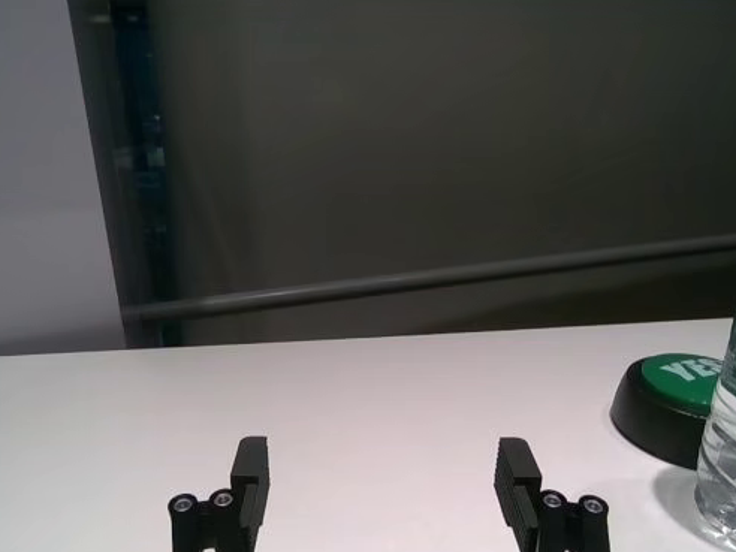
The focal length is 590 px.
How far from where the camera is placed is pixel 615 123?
3.150 ft

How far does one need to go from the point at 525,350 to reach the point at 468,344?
44 mm

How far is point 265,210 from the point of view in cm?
86.0

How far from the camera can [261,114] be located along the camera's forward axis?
32.01 inches

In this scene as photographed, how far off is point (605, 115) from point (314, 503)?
859 mm

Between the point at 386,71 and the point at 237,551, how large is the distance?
78.9cm

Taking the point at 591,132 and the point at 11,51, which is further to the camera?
the point at 591,132

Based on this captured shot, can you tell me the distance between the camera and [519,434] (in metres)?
0.345

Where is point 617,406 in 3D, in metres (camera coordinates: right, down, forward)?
(0.148, 0.078, 0.349)

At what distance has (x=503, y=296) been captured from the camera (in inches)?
40.77

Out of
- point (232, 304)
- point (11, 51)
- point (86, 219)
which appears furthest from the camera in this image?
point (232, 304)

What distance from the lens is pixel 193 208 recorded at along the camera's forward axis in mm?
834

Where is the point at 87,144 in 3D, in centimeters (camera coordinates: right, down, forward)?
(-21.9, -10.3, 45.4)

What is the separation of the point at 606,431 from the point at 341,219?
603mm

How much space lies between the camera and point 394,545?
26.1 cm

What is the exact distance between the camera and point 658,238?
3.495ft

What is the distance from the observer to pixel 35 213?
45.5cm

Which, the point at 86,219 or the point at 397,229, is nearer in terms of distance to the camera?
the point at 86,219

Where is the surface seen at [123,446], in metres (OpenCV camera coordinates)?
(-0.144, 0.100, 0.337)

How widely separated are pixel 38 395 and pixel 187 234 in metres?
0.473

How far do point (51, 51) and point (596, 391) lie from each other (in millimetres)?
457

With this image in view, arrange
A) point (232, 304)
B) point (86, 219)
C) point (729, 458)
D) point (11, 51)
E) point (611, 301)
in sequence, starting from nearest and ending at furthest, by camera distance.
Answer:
point (729, 458)
point (11, 51)
point (86, 219)
point (232, 304)
point (611, 301)

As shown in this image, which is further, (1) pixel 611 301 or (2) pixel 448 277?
(1) pixel 611 301
